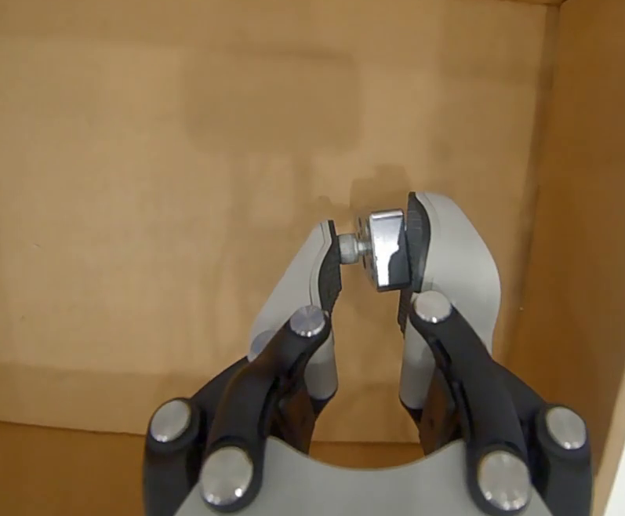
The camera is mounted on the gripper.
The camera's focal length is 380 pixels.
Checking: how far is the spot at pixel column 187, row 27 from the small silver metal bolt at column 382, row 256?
114 millimeters
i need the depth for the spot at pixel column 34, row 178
159 millimeters
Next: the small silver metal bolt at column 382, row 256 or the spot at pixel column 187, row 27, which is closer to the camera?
the small silver metal bolt at column 382, row 256
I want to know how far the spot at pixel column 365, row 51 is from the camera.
137 millimeters
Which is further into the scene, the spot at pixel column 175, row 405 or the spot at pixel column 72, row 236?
the spot at pixel column 72, row 236
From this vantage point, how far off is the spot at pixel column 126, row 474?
175 millimeters
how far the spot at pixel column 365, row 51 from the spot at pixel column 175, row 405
133 millimeters
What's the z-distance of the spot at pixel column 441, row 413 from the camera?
79 millimeters
